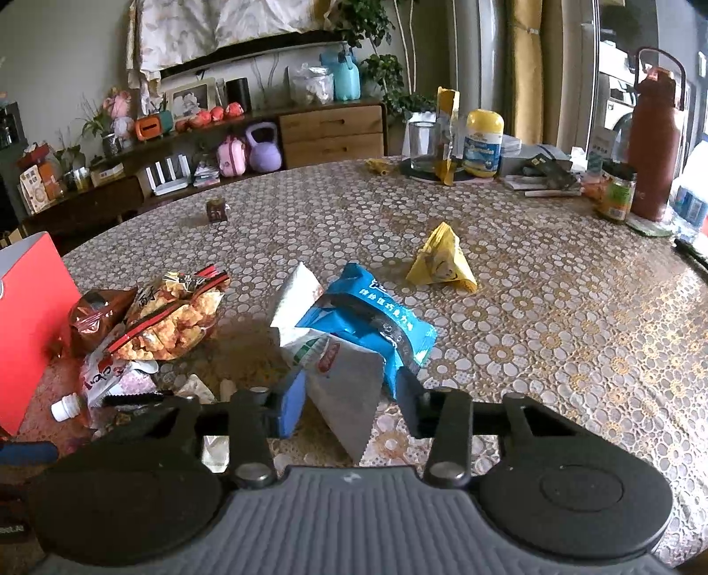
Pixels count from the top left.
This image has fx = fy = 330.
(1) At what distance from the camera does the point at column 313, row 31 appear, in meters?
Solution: 1.3
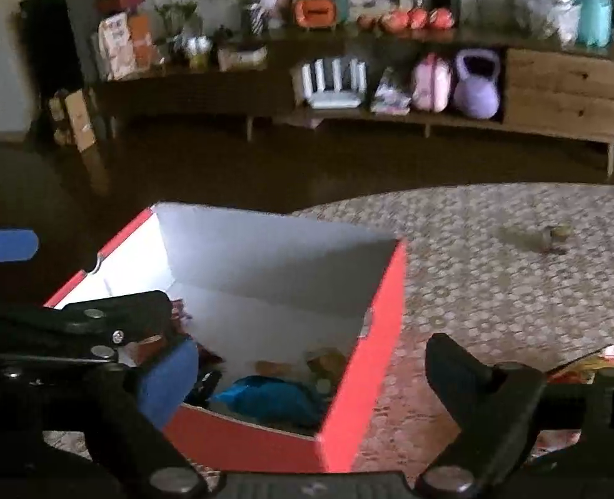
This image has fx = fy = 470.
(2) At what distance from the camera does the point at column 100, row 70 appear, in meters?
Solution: 2.2
